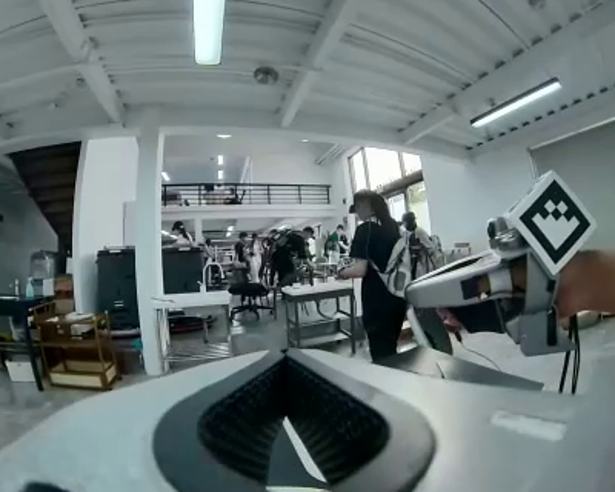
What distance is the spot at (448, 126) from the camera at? 10.5 feet
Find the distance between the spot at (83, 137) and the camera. 6.0 feet
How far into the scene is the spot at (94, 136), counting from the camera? 6.2 feet
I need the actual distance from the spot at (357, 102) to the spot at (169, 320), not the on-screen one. 11.5 feet
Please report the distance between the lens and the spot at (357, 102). 8.4 feet
